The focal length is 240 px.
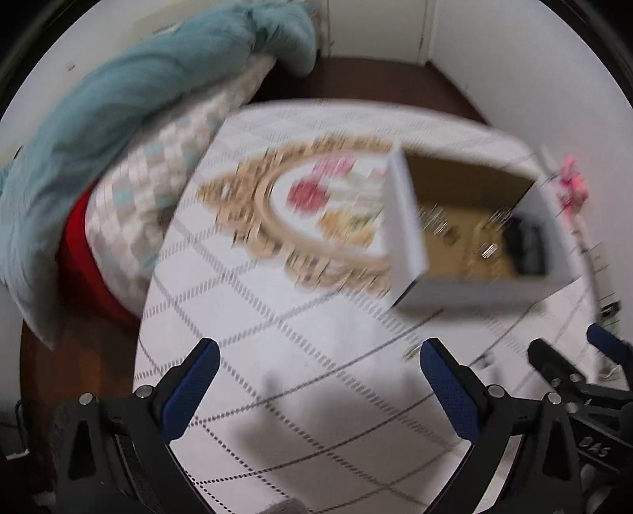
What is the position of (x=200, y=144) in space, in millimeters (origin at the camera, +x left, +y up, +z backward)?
(184, 193, -308)

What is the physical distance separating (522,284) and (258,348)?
0.209 meters

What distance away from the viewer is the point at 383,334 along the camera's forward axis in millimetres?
183

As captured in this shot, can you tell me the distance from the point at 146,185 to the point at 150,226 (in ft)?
0.195

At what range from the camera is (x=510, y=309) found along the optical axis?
0.183 meters

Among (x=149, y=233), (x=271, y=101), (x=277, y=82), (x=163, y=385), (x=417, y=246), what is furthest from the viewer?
(x=277, y=82)

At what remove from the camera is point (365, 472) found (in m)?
0.137

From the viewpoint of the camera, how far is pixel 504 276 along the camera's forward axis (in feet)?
0.638

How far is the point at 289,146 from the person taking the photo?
28.1cm

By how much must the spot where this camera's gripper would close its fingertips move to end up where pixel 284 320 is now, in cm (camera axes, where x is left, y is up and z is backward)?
(2.8, -0.7, -6.1)

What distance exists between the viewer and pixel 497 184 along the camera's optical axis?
18.9cm

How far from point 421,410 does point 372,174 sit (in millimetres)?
241

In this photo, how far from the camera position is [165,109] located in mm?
308

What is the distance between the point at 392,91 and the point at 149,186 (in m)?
1.487

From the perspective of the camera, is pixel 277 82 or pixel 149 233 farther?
pixel 277 82

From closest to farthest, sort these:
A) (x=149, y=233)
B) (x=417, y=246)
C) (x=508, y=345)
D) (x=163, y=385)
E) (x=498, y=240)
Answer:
(x=163, y=385), (x=417, y=246), (x=508, y=345), (x=498, y=240), (x=149, y=233)

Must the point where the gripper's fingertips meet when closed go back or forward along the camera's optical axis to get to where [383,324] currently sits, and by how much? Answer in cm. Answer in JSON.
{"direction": "forward", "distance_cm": 5.6}

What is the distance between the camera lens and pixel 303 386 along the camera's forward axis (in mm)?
170

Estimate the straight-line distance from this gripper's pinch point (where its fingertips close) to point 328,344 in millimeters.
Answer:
58

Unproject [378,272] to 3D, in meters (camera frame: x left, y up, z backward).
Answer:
(-0.052, -0.003, -0.206)

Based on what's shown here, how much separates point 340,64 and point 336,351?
2057mm

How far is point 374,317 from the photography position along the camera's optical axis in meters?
0.190

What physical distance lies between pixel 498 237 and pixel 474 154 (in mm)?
152

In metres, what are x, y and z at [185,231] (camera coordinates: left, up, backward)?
(0.144, 0.040, -0.232)

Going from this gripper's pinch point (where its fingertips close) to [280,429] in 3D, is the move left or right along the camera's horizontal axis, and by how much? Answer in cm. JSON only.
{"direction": "left", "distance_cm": 2.9}

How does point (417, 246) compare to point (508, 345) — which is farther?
point (508, 345)
